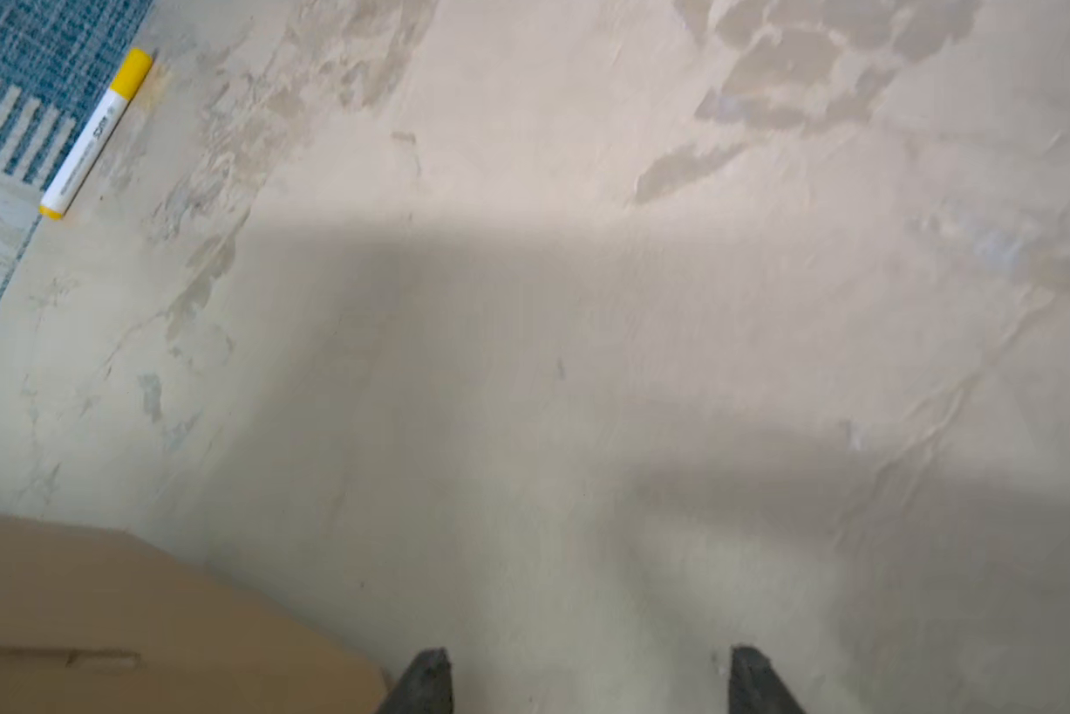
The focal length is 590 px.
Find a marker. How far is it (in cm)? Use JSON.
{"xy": [98, 128], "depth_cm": 45.0}
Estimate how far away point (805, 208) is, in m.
0.15
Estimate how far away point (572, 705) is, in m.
0.14
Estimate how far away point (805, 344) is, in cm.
13.6
